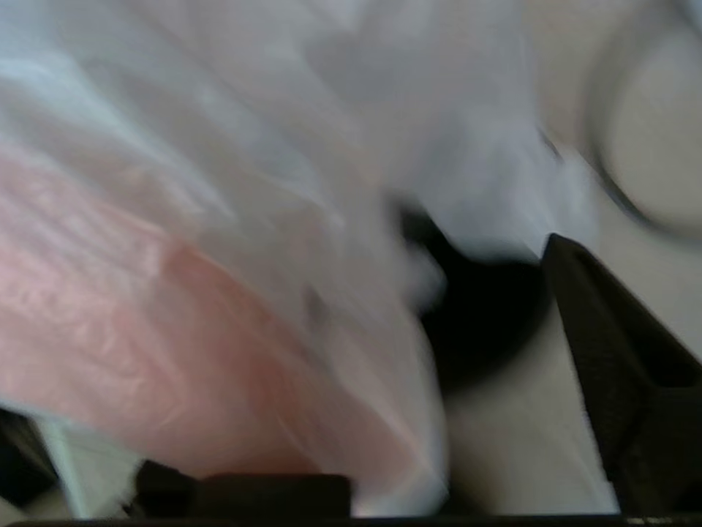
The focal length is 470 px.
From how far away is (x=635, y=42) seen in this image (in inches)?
17.35

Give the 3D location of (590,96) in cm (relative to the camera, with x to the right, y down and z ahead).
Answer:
(25.3, -17.7, 47.1)

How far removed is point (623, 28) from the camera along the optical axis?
0.440 metres

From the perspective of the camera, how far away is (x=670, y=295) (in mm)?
513

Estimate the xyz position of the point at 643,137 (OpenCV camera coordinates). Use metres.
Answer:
(0.310, -0.133, 0.467)

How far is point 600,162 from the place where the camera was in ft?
1.602

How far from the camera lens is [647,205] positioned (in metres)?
0.488

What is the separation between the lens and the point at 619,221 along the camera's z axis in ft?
1.653

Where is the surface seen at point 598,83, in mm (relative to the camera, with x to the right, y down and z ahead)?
(258, -187, 464)

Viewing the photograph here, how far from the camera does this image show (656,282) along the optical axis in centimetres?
51.3

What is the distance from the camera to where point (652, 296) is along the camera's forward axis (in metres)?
0.521

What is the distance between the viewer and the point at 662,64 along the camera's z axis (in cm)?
43.9
